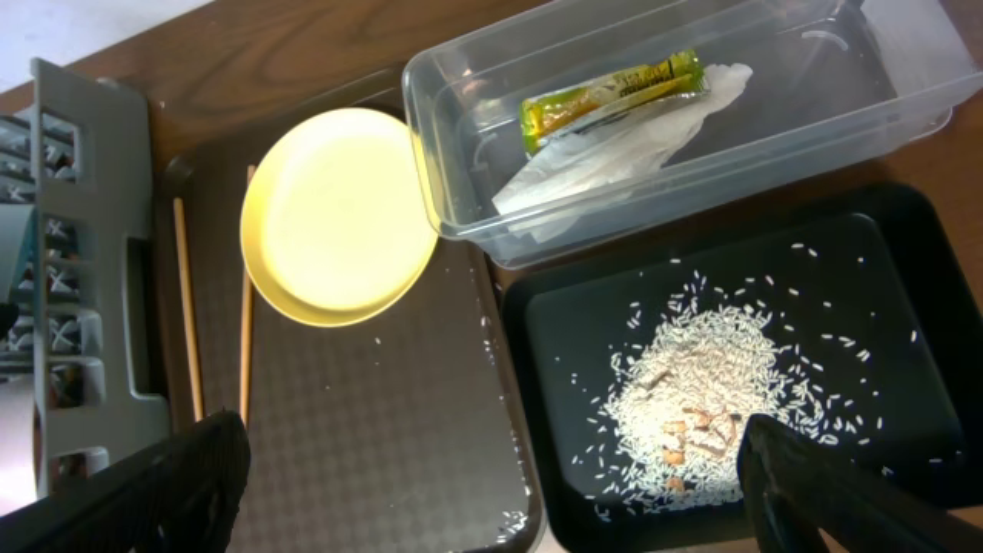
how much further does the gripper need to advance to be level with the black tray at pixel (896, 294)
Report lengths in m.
0.218m
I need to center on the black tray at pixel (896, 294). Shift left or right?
right
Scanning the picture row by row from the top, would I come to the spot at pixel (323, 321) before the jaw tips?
yes
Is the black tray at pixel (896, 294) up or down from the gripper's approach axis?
down
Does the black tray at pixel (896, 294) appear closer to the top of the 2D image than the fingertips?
yes
